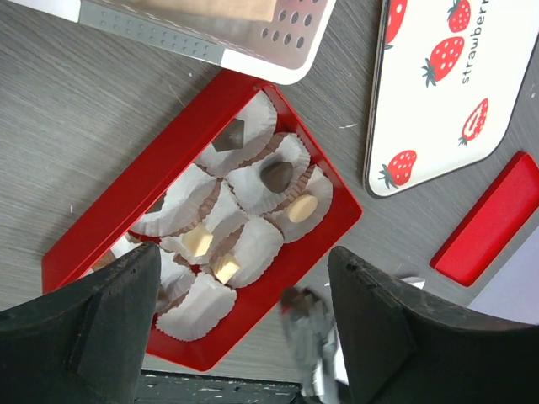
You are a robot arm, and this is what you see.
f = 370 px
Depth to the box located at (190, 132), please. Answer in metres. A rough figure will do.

Depth: 0.28 m.

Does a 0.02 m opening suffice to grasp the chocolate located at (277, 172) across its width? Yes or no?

no

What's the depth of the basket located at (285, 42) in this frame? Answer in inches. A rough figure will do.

The camera is 10 in from the basket located at (285, 42).

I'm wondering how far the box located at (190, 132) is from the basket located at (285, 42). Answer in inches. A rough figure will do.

Roughly 4 in.

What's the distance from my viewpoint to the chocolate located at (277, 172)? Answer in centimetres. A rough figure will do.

Approximately 36 cm.

